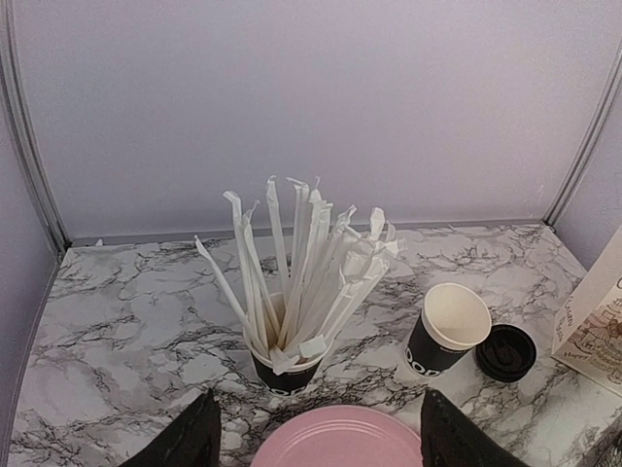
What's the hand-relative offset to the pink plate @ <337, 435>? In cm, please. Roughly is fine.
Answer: right by 2, then down by 24, then forward by 14
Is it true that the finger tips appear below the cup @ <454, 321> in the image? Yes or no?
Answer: Yes.
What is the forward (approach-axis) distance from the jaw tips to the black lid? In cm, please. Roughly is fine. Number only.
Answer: 23
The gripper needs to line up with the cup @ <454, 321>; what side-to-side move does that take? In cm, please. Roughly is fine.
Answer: right by 16
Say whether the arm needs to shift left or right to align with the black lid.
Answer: right
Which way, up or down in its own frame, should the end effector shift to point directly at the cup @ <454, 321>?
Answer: down
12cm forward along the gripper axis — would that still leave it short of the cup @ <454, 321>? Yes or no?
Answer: Yes.
